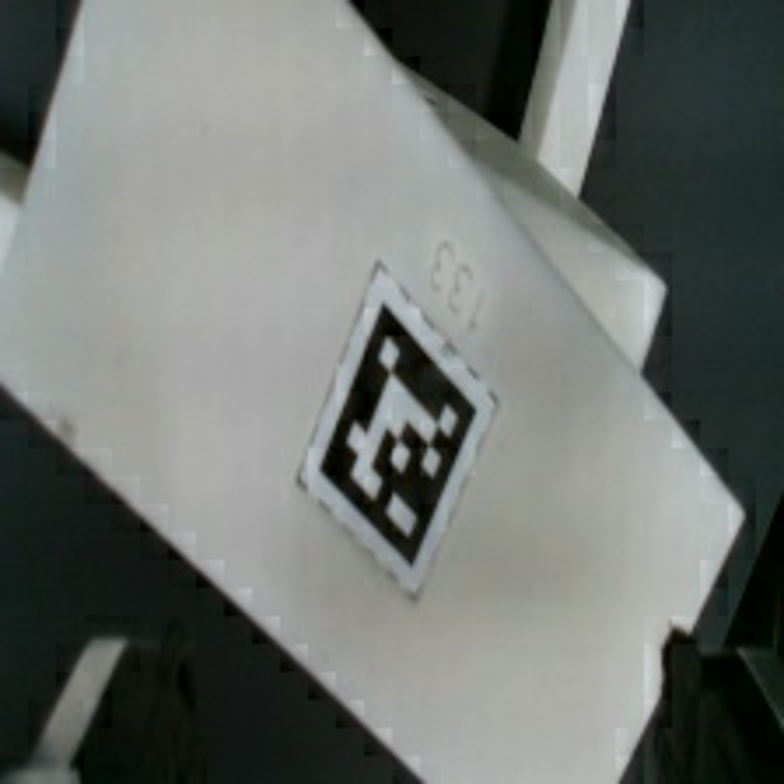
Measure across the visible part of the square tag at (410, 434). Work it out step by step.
True size ≈ 2.6 cm
Edge pixels: (328, 403), (475, 459)
Apparent size = √((475 - 328)² + (459 - 403)²) = 157 px
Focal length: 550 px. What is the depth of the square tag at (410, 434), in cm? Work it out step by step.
Depth = focal length · true size / apparent size = 550 · 2.6 / 157 = 9.1 cm
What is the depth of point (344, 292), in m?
0.089
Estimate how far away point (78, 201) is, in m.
0.083
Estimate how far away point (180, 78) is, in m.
0.081
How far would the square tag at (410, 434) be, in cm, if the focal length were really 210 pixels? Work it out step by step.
Depth = focal length · true size / apparent size = 210 · 2.6 / 157 = 3.5 cm
